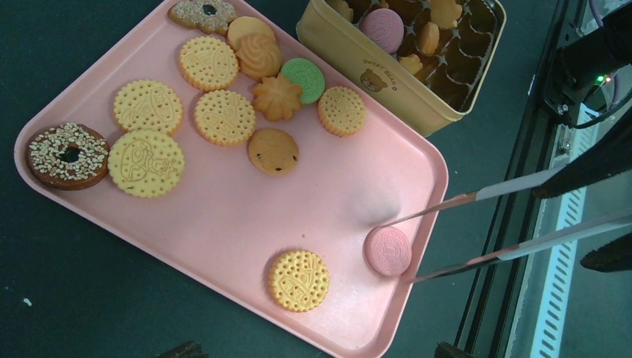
<question>How wide does the hand have to open to take the orange cookie at (259, 55) (millimeters)? No need to be exact.</question>
<answer>37 mm</answer>
<question>I want to know how far the pink tray at (235, 215) is from the camera. Answer in millimeters. No need to be exact.</question>
<answer>253 mm</answer>
<question>Guess how far the orange cookie at (259, 55) is from the lens. Answer in millimeters. No need to be exact.</question>
<answer>275 mm</answer>
